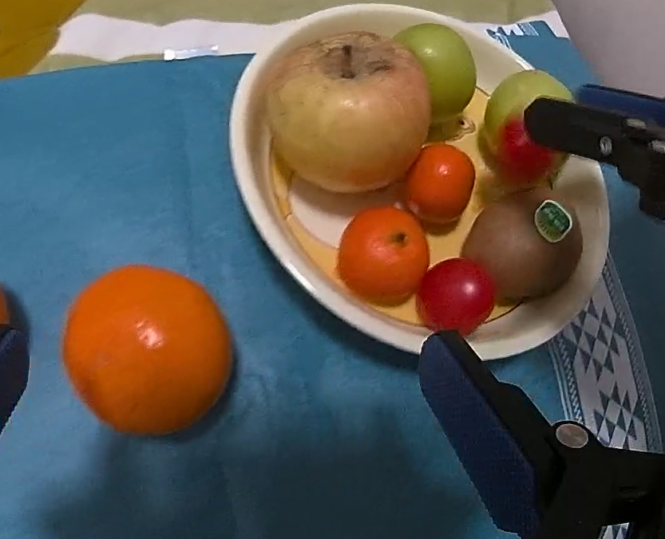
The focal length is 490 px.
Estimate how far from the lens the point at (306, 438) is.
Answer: 193 mm
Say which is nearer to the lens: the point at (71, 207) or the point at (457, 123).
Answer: the point at (71, 207)
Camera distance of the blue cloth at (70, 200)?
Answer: 206 mm
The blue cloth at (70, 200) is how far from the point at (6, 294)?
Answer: 55 mm
